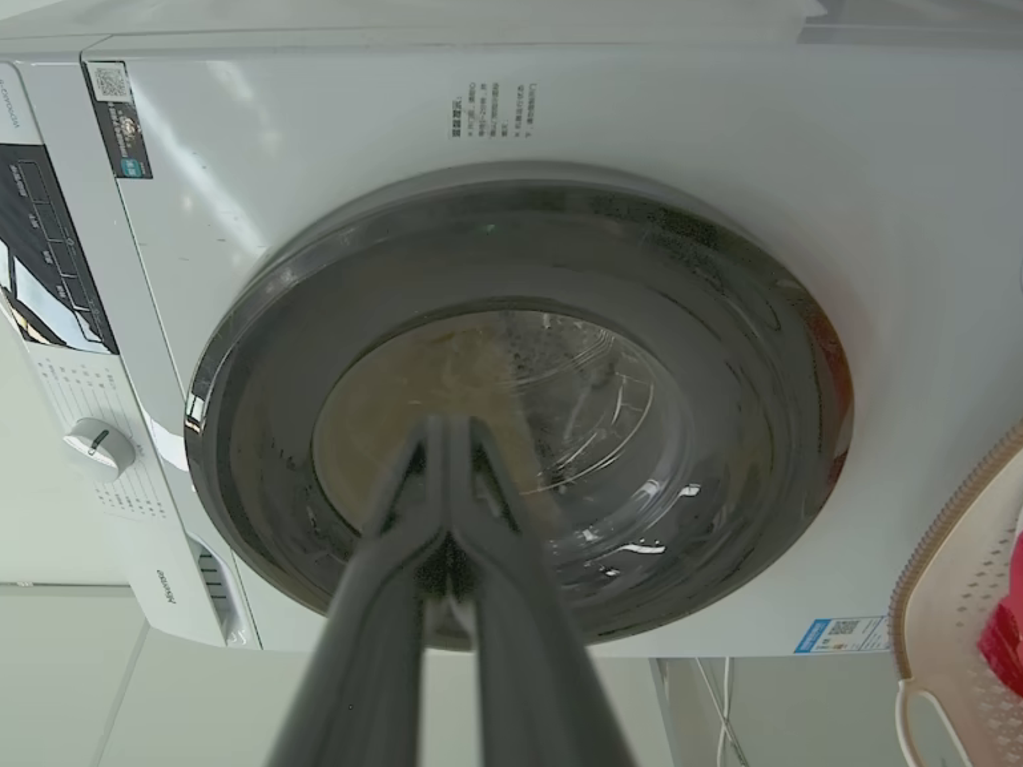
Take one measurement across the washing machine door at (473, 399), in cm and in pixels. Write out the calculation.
Actual span ~ 44.1 cm
Edge pixels: (200, 369), (843, 440)
Apparent span = sqrt((843 - 200)**2 + (440 - 369)**2) = 647 px
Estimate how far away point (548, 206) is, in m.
0.351
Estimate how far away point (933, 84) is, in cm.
35.5
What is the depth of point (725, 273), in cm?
37.7
